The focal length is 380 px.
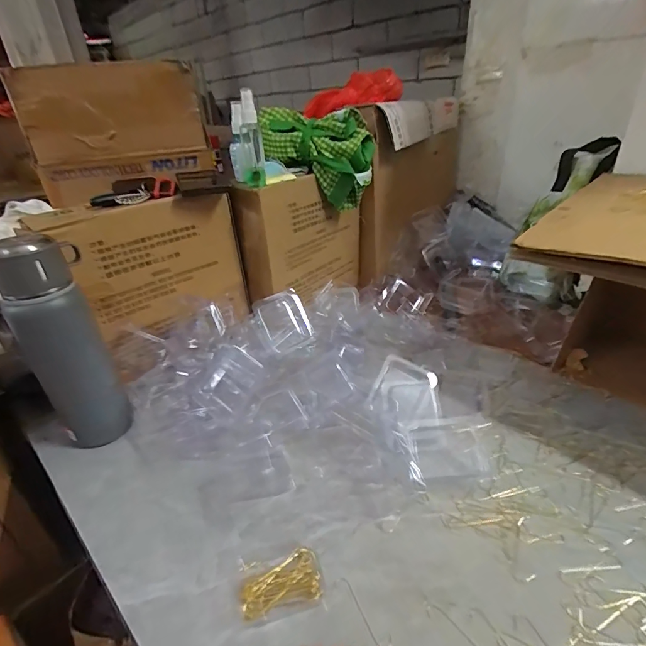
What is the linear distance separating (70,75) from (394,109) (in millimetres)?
568

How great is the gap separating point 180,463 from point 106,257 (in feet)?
1.006

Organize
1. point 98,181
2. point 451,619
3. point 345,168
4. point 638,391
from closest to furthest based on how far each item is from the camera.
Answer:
point 451,619 < point 638,391 < point 345,168 < point 98,181

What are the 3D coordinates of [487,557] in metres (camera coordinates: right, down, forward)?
(0.157, 0.224, 0.362)

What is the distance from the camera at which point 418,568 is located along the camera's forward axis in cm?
35.8

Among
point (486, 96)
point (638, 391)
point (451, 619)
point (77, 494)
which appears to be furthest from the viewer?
point (486, 96)

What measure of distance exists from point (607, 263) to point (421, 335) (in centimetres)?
29.6

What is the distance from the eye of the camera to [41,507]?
0.660 metres

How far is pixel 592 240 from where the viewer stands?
0.469 meters

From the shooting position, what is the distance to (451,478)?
43.9 cm

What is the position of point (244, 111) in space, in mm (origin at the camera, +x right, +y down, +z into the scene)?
(-121, -327, 586)

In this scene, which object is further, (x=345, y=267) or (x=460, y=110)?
(x=460, y=110)

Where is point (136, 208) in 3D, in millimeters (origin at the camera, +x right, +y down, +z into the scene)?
(-275, -168, 558)

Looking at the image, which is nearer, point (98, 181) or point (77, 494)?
point (77, 494)

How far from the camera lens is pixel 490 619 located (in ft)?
1.047

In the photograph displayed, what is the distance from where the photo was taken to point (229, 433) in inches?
19.45

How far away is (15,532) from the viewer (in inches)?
25.36

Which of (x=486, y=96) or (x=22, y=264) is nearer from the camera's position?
(x=22, y=264)

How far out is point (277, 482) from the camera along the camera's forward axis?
0.448m

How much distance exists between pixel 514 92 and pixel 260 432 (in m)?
0.934

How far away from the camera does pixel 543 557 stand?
0.360 m

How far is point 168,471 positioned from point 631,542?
50.4 centimetres

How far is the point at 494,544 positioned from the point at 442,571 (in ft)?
0.203
